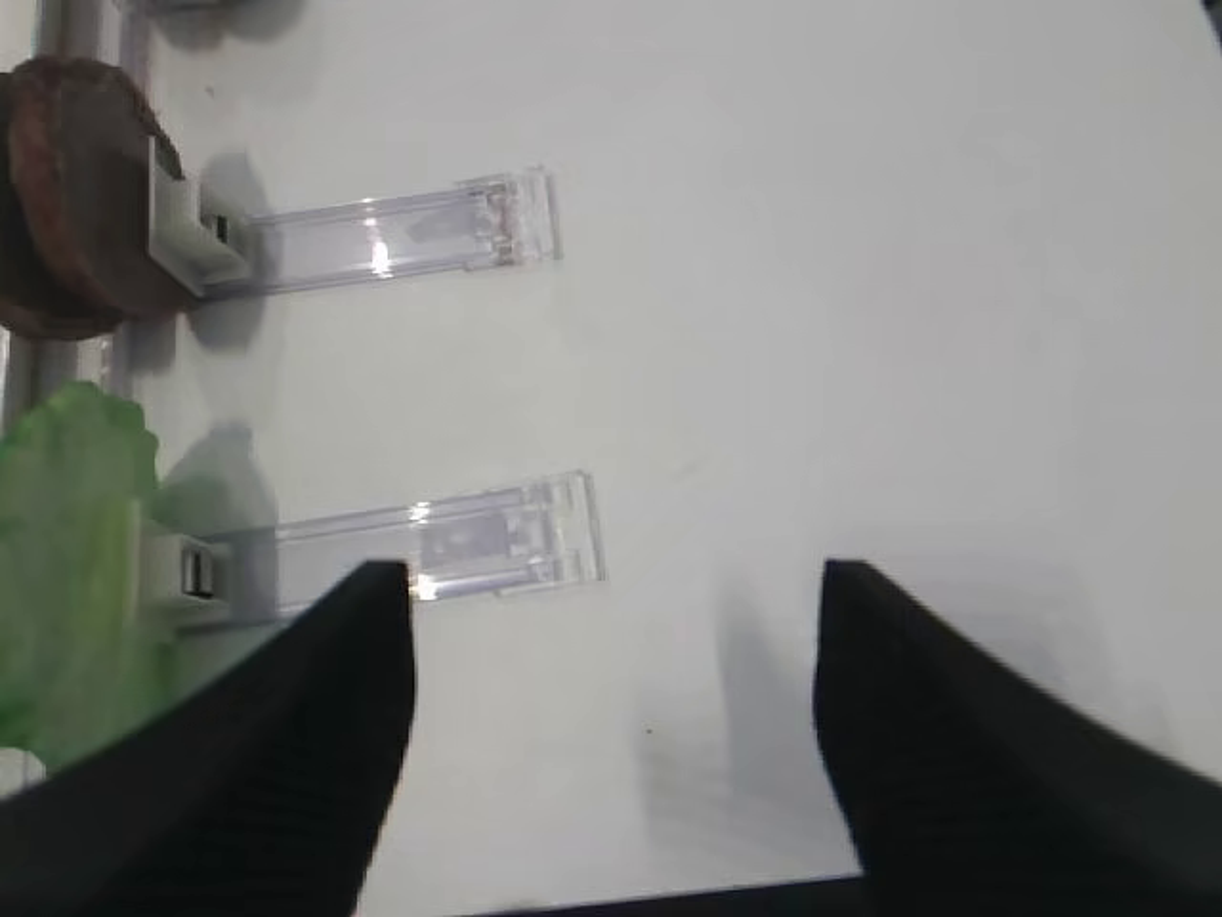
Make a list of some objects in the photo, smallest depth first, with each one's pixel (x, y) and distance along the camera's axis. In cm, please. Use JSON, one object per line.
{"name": "green plastic object", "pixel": [81, 671], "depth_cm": 25.6}
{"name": "brown round object", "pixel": [81, 130], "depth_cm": 29.3}
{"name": "brown round object", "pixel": [31, 302], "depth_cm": 30.0}
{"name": "clear plastic strip", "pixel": [541, 533], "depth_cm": 32.5}
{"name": "clear plastic strip", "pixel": [506, 218], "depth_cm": 36.5}

